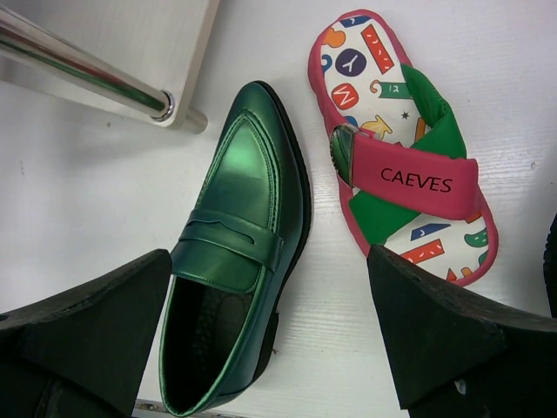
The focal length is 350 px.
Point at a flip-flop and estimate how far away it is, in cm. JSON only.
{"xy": [412, 199], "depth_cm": 23.8}
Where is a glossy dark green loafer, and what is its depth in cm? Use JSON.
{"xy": [237, 252], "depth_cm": 28.4}
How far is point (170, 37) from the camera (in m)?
0.325
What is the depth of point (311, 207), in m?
0.339
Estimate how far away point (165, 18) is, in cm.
32.8
